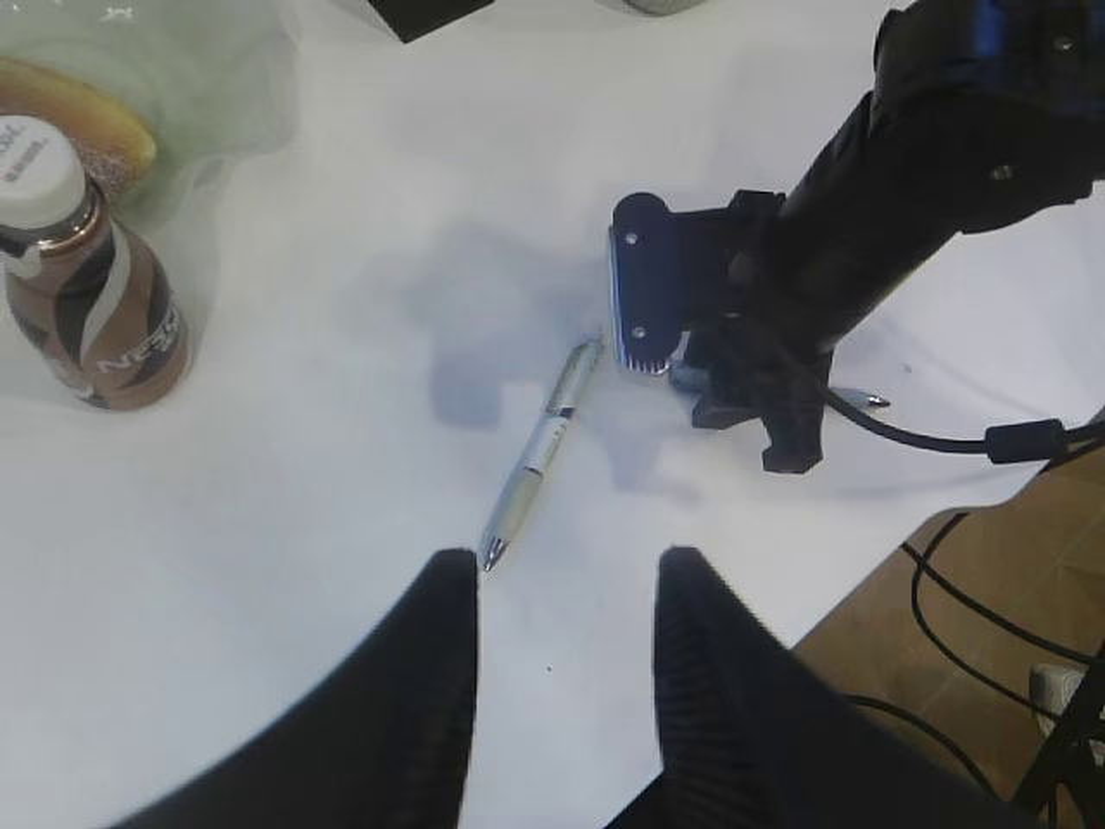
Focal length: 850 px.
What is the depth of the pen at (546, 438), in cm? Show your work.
Physical size: about 13.5 cm
Opposite edges: (483, 567), (595, 341)
Apparent size = sqrt((595 - 483)^2 + (567 - 341)^2) = 252 px
Distance = focal length * physical size / apparent size = 850 * 13.5 / 252 = 45.5 cm
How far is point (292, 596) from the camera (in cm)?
39.1
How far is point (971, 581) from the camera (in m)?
1.27
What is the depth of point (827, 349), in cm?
36.3
